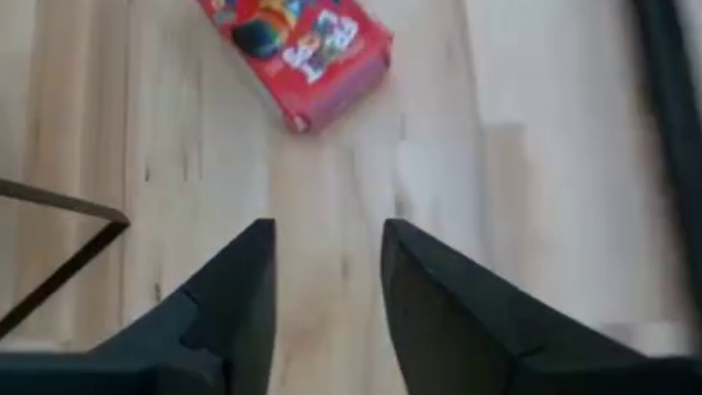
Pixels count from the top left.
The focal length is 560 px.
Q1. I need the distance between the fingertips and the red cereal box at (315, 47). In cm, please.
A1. around 21.9 centimetres

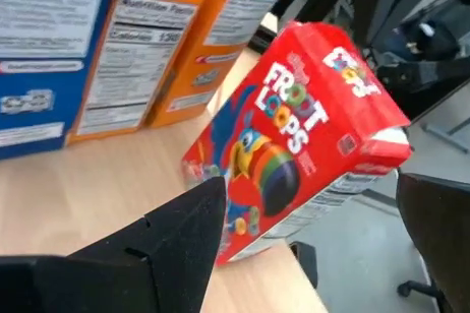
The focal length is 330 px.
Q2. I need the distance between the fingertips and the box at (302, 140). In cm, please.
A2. around 4.2 centimetres

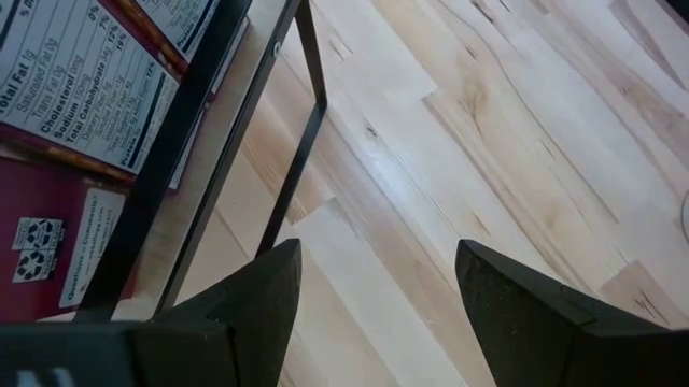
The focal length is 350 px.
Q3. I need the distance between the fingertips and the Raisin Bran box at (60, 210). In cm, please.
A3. around 9.5 centimetres

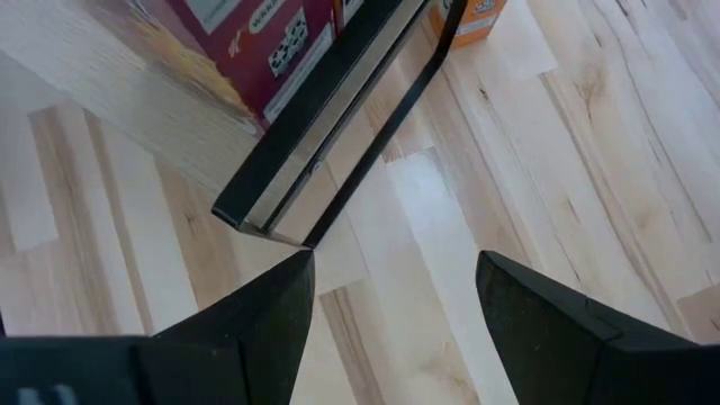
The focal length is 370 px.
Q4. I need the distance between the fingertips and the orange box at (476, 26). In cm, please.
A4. around 26.3 centimetres

